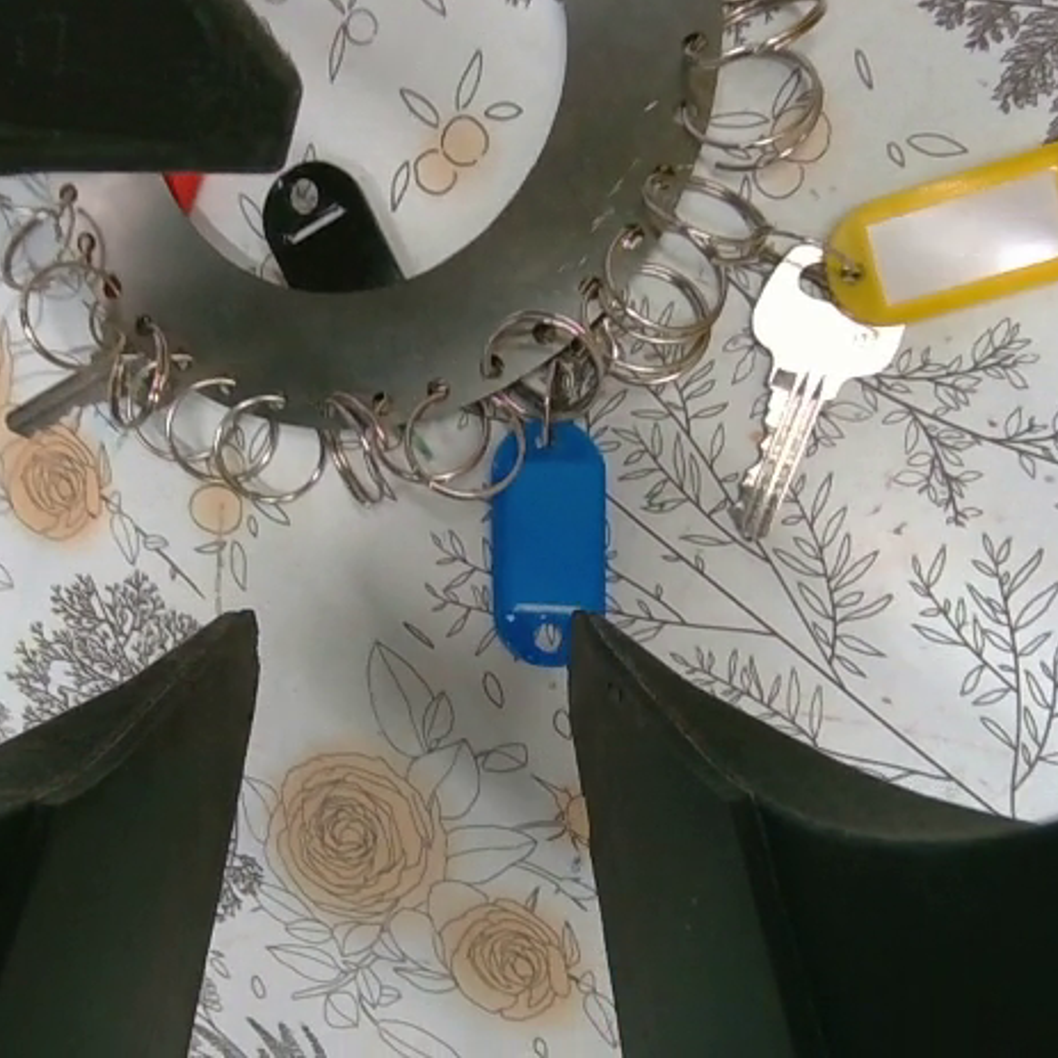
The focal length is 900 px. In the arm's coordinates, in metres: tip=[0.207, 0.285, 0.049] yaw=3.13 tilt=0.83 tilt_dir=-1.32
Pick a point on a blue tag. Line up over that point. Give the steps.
Blue tag: at (549, 526)
Going straight down, the gripper lands at: (458, 600)
Error right in the image ≈ 0.019 m
Error up in the image ≈ 0.016 m
Image right, in the arm's axes = (cos(yaw), sin(yaw)) = (cos(3.13), sin(3.13)) = (-1.000, 0.012)
Image up, in the arm's axes = (-sin(yaw), cos(yaw)) = (-0.012, -1.000)
Move = error right × image right + error up × image up = 0.019 × (-1.000, 0.012) + 0.016 × (-0.012, -1.000) = (-0.019, -0.016) m
Target = tip + move = (0.207, 0.285) + (-0.019, -0.016) = (0.188, 0.269) m
Distance to move = √((-0.019)² + (-0.016)²) = 0.025 m
Lined up before moving (within 0.02 m)? 0.025 ≥ 0.02, so no
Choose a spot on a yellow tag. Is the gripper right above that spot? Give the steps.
Yellow tag: at (1047, 213)
Going straight down, the gripper lands at: (458, 600)
Error right in the image ≈ 0.100 m
Error up in the image ≈ 0.070 m
Image right, in the arm's axes = (cos(yaw), sin(yaw)) = (cos(3.13), sin(3.13)) = (-1.000, 0.012)
Image up, in the arm's axes = (-sin(yaw), cos(yaw)) = (-0.012, -1.000)
Move = error right × image right + error up × image up = 0.100 × (-1.000, 0.012) + 0.070 × (-0.012, -1.000) = (-0.101, -0.069) m
Target = tip + move = (0.207, 0.285) + (-0.101, -0.069) = (0.106, 0.216) m
Distance to move = √((-0.101)² + (-0.069)²) = 0.122 m
Lined up (within 0.02 m)? 0.122 ≥ 0.02, so no
